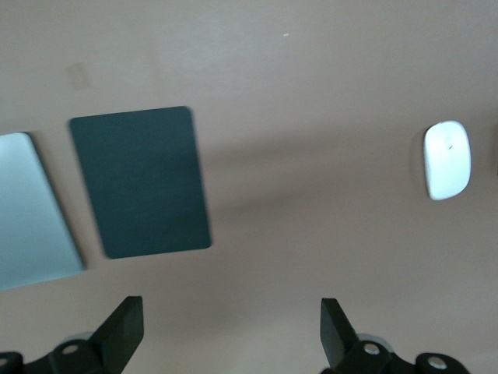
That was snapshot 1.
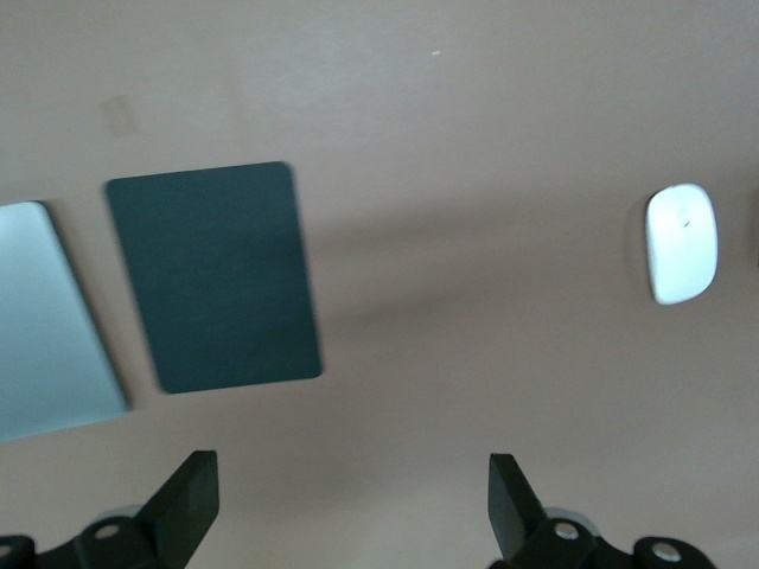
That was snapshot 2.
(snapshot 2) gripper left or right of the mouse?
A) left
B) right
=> A) left
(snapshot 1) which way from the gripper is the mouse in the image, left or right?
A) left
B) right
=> B) right
